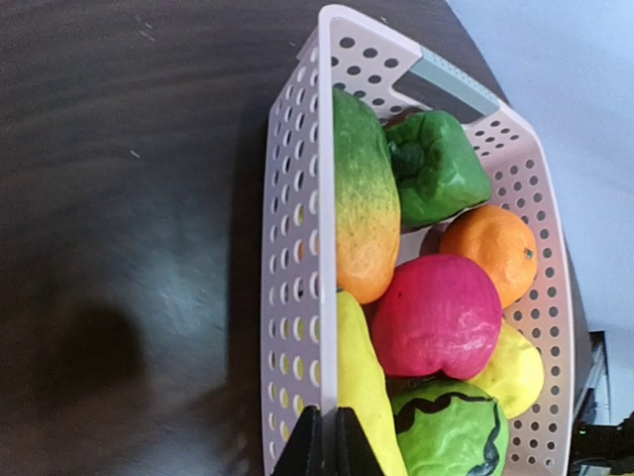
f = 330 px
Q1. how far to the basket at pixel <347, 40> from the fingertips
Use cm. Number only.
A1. 16.0

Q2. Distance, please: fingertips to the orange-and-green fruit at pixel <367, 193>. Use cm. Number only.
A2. 9.3

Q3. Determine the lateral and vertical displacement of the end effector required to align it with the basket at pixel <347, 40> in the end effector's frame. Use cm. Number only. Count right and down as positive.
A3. (0.8, -12.1)

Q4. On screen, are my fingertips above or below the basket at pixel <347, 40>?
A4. below

